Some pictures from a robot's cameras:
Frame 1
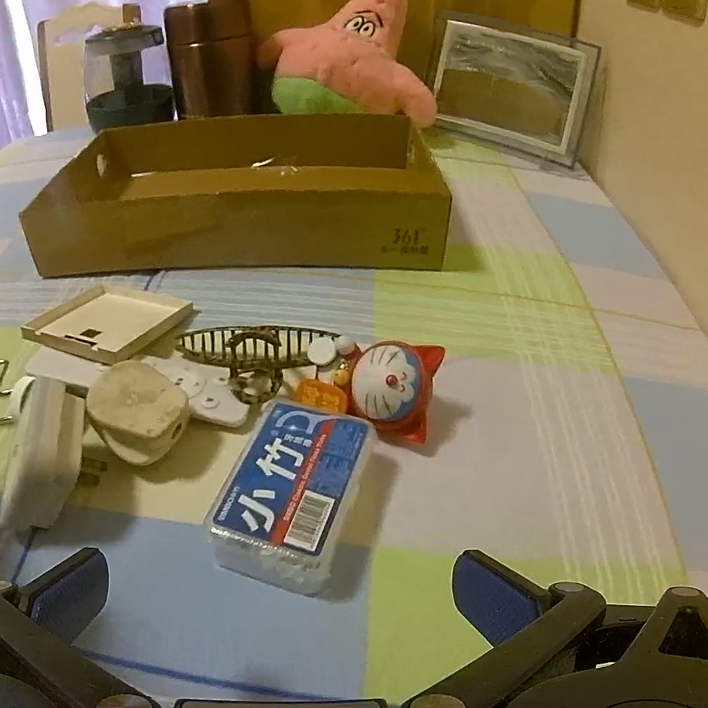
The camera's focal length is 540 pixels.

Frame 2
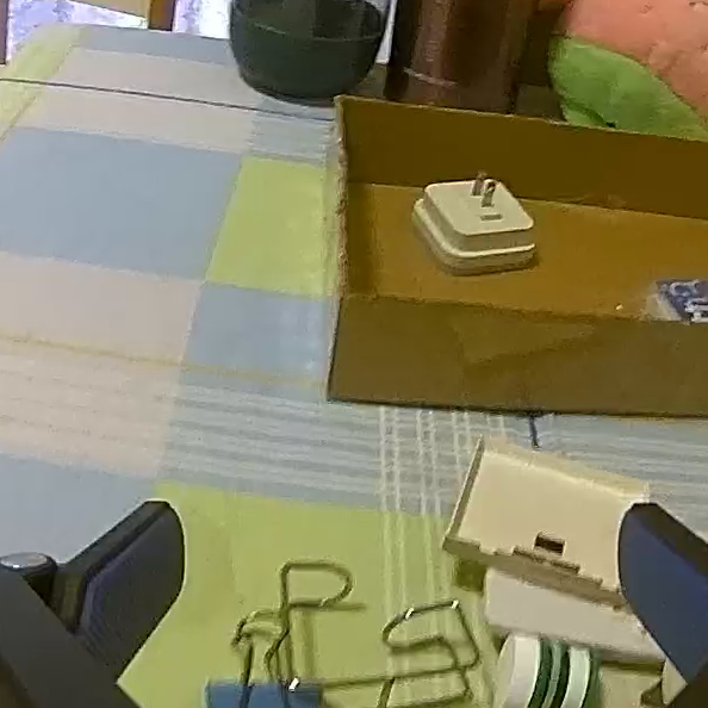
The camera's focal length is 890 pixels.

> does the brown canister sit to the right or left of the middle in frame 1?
left
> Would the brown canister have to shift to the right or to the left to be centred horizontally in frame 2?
left
